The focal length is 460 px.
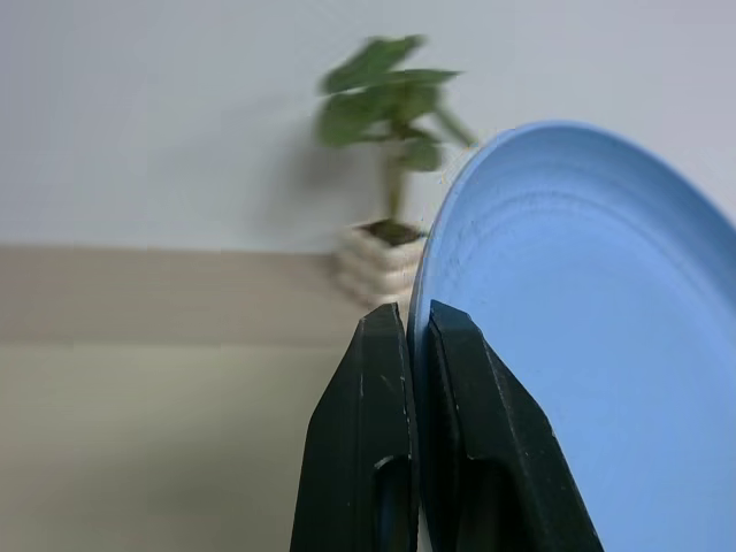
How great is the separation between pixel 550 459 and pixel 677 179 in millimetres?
176

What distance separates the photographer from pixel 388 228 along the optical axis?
0.51 meters

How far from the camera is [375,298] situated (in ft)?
1.64

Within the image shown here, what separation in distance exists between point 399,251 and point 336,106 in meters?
0.15

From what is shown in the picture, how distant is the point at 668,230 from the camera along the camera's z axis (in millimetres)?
193

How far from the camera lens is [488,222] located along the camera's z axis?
144 millimetres

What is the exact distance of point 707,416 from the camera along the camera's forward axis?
169 millimetres

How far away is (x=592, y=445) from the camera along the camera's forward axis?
0.13 meters

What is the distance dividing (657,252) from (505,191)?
8.9cm

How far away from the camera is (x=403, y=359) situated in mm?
74

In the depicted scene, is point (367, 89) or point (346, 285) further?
point (346, 285)

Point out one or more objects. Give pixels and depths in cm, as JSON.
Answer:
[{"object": "potted plant", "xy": [391, 104], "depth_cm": 44.4}]

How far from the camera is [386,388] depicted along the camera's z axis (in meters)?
0.07

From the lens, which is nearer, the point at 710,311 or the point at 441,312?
the point at 441,312

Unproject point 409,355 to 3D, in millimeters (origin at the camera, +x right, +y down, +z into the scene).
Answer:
(8, 14, 84)

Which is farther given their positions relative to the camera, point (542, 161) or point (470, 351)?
point (542, 161)

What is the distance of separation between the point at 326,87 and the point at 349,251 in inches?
6.84

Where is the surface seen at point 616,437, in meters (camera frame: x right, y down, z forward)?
(0.076, 0.049, 0.138)
